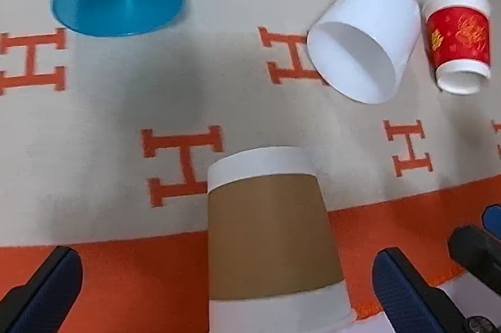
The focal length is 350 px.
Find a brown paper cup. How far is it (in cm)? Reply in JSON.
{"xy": [276, 277], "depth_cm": 12.9}
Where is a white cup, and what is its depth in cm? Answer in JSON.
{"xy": [360, 46], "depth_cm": 19.6}
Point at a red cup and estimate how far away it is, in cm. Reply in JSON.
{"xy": [457, 16], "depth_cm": 23.3}
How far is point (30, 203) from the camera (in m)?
0.165
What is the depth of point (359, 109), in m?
0.237
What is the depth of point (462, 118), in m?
0.275
